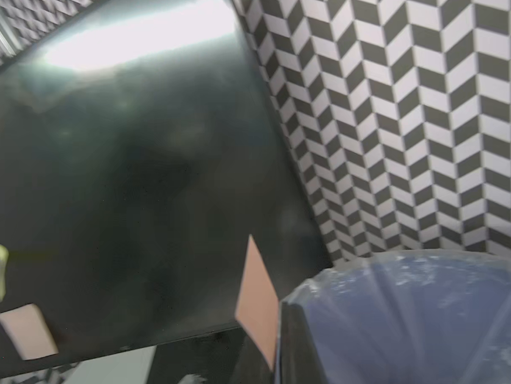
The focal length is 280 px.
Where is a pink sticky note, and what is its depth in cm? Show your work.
Location: (24, 325)
Opposite edges: (15, 309), (37, 358)
Span in the image = sqrt((37 - 15)^2 + (358 - 309)^2) = 54 px
Actual span: about 7.9 cm
Depth = focal length * actual span / span in the image = 280 * 7.9 / 54 = 41.0 cm
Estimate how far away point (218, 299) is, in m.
0.323
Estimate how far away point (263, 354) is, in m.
0.063
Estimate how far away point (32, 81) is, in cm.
28.1
